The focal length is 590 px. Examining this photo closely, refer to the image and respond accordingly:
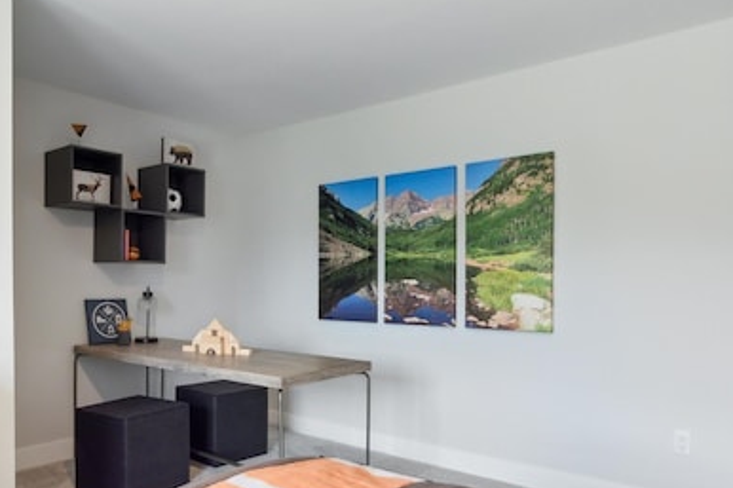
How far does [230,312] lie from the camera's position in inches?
189

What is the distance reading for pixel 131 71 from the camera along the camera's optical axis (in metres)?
3.37

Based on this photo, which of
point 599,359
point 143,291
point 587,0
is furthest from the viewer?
point 143,291

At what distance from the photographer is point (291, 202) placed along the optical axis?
4.61 m

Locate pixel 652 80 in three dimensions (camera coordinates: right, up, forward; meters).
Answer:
(1.41, 0.81, 3.23)

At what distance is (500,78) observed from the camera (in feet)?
12.1

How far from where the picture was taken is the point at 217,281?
4.68 meters

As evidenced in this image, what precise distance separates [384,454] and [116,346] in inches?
74.5

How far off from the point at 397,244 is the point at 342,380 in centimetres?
108

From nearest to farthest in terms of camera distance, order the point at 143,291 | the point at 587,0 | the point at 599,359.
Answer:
the point at 587,0 < the point at 599,359 < the point at 143,291

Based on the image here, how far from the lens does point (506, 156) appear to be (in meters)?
3.63

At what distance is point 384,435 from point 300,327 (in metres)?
1.04

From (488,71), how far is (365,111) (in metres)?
0.96

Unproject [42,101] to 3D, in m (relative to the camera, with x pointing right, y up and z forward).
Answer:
(-2.04, 0.89, 3.55)

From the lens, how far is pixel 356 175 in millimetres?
4267

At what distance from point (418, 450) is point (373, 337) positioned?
2.64 feet

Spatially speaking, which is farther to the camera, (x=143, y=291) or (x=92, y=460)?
(x=143, y=291)

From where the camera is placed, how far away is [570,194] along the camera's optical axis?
3433 millimetres

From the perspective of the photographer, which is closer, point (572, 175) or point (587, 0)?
point (587, 0)

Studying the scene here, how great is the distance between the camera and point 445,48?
3232mm

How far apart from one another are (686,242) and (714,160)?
15.8 inches

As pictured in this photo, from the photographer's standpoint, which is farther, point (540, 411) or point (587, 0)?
point (540, 411)

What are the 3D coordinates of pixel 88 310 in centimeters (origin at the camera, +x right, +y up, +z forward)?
(-185, -44, 372)
